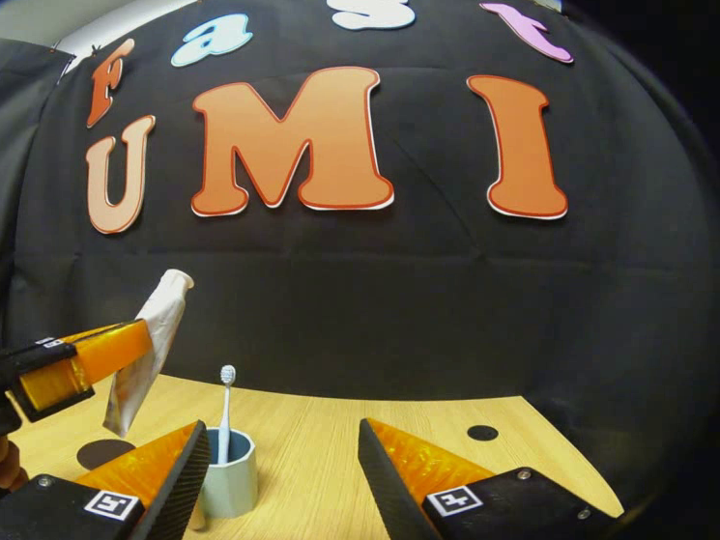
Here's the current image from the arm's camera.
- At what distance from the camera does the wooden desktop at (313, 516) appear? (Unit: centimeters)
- Roughly 22.8 cm from the viewpoint.
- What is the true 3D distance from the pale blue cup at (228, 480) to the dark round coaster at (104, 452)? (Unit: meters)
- About 0.251 m, straight-line.
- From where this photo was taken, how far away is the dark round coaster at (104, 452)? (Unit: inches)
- The camera is 9.5 in from the dark round coaster at (104, 452).
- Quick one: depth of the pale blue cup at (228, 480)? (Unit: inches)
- About 7.6 in.
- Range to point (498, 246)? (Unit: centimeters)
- It's 47.5 cm away.
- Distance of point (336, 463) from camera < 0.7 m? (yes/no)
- yes
